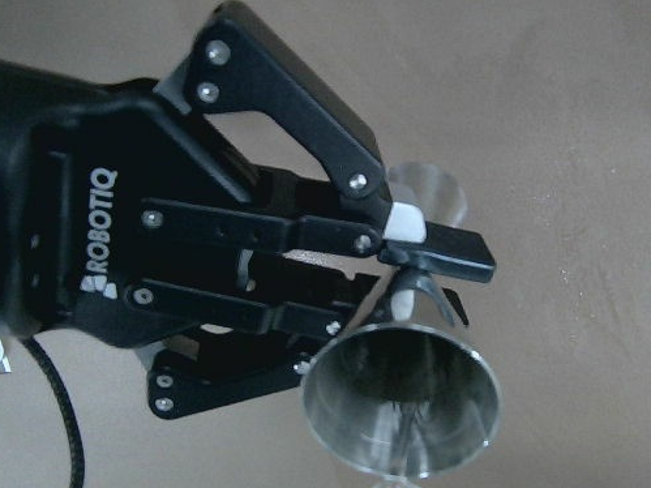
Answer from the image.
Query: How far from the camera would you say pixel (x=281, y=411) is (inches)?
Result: Looks like 17.2 inches.
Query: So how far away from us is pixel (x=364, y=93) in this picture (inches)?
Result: Approximately 14.1 inches.
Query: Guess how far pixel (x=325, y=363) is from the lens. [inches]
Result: 5.7 inches, roughly.
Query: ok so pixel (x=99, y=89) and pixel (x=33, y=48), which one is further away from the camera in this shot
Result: It would be pixel (x=33, y=48).
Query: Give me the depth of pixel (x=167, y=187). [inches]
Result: Depth: 6.2 inches.
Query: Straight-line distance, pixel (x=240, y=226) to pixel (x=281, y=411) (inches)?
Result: It comes to 12.1 inches.
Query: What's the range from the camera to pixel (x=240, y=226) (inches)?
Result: 6.2 inches.
